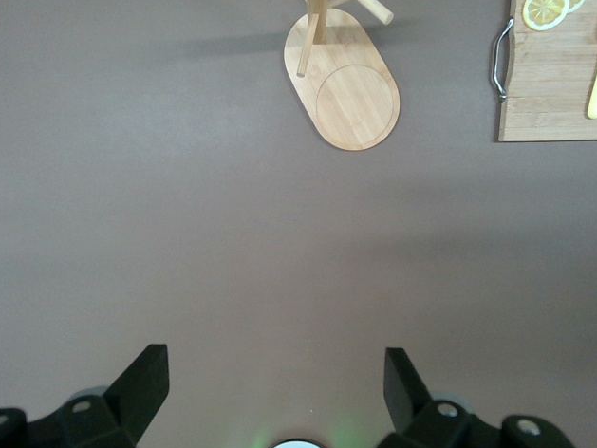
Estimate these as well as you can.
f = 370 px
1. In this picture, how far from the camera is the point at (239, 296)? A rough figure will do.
65 centimeters
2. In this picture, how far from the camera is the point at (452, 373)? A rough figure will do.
67 centimeters
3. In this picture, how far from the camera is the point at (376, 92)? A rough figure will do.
57 centimeters
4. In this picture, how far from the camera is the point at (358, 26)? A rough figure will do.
55 centimeters
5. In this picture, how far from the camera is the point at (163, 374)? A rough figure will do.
15 centimeters
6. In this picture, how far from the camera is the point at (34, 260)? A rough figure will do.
65 centimeters
